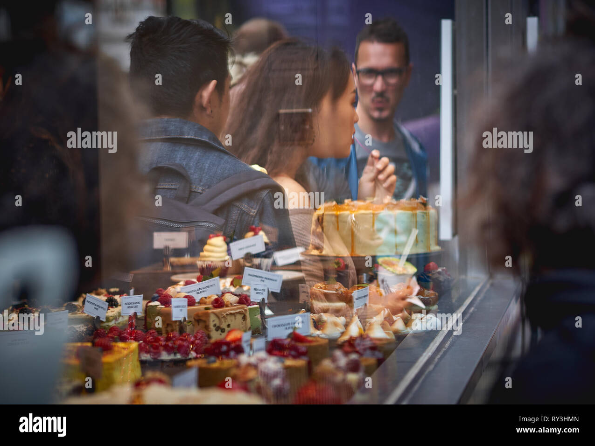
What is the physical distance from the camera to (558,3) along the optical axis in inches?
132

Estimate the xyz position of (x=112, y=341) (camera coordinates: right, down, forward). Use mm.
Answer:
(-798, 511, 2321)

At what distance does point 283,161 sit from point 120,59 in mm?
1363

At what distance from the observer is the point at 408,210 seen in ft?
11.9

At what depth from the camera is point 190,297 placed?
107 inches

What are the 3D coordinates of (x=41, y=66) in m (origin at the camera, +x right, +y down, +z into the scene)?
(-1.88, -1.14, 3.94)

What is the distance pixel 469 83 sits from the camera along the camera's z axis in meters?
4.89

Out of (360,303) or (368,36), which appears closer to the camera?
(360,303)

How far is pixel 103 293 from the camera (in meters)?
3.34

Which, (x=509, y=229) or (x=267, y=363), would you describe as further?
(x=267, y=363)

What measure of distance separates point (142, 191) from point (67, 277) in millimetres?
1035

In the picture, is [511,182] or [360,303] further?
[360,303]

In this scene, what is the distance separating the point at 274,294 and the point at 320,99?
1444 millimetres

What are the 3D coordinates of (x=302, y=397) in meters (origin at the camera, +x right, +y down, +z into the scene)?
(0.02, 0.58, 1.80)

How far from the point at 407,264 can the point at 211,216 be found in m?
1.33

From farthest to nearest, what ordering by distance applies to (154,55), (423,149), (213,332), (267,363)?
(423,149)
(154,55)
(213,332)
(267,363)

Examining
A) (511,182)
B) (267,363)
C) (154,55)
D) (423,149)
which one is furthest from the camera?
(423,149)

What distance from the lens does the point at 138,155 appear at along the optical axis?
3.65 meters

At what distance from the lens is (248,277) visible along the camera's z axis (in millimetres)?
3016

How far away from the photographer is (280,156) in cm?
370

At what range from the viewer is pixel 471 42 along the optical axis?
485cm

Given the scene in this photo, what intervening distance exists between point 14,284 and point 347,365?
2908mm

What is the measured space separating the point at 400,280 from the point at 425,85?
6.48 feet
